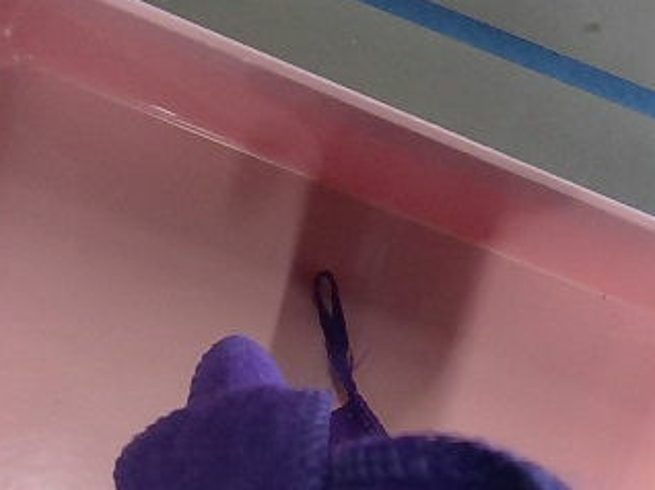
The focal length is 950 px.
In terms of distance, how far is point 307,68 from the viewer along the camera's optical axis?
37.0 centimetres

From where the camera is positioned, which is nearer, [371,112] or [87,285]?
[371,112]

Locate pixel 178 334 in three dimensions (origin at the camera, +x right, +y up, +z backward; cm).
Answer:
(-5.6, -3.3, -35.4)

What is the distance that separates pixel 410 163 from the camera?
0.994 feet

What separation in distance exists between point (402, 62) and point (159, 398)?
0.16 meters

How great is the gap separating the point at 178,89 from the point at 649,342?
0.696ft

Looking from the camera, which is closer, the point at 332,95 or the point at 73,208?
the point at 332,95

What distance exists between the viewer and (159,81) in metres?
0.32

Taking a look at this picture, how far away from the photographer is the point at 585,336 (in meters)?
0.38

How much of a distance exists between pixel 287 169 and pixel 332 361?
0.07 meters

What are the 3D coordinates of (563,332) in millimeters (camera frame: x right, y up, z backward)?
(95, -35, -379)

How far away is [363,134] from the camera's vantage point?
29.1cm

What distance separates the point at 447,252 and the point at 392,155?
0.261 feet

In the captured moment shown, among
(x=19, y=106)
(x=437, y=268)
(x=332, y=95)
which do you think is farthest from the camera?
(x=437, y=268)

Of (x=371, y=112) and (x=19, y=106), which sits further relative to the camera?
(x=19, y=106)

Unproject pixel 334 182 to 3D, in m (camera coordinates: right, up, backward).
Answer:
(0.003, 0.023, -0.362)

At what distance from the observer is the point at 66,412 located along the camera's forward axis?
347 millimetres

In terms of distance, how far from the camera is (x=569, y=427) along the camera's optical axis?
378 mm

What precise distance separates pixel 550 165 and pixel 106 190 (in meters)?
0.17

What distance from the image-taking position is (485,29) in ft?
1.25

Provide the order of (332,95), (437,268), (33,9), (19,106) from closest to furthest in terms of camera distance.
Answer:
(332,95)
(33,9)
(19,106)
(437,268)

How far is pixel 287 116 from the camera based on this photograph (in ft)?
0.99

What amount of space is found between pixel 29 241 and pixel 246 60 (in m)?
0.13
